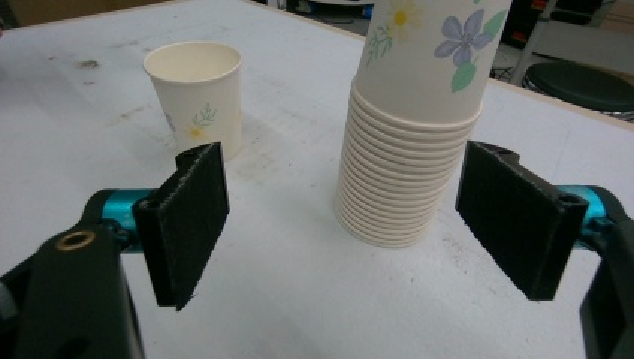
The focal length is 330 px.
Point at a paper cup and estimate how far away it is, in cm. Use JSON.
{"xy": [192, 69], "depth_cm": 26.8}
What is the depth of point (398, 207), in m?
0.195
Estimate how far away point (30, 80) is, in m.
0.363
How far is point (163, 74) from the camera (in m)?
0.250
